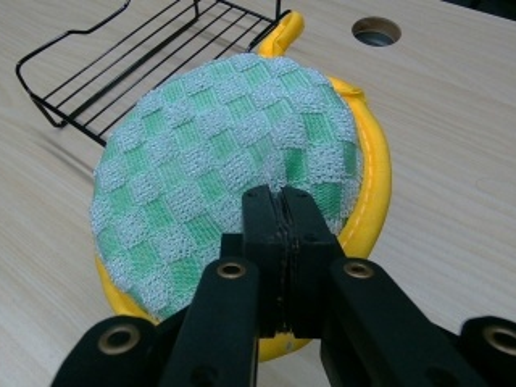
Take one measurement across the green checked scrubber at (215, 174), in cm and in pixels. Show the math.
Real size ≈ 10.7 cm
Edge pixels: (96, 234), (348, 109)
Size in the image = √((348 − 96)² + (234 − 109)²) = 281 px
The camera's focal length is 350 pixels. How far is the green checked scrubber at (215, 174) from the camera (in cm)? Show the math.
Distance from the camera = focal length × real size ÷ size in the image = 350 × 10.7 ÷ 281 = 13.3 cm
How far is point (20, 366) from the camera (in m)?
0.219
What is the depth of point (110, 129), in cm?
31.4
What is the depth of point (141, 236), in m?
0.125
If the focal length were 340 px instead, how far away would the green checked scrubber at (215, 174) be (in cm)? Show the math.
Distance from the camera = focal length × real size ÷ size in the image = 340 × 10.7 ÷ 281 = 12.9 cm
